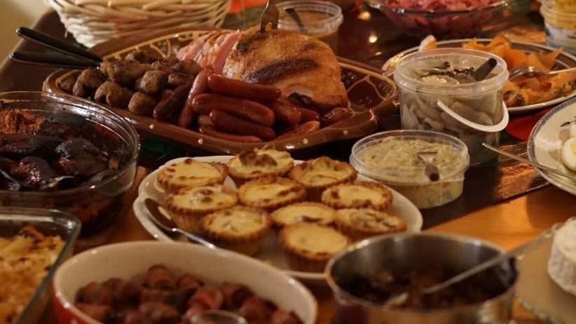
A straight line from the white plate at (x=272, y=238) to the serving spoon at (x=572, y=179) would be 1 ft long.
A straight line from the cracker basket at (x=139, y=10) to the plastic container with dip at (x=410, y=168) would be 2 ft long.
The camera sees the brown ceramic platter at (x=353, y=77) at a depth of 6 ft.
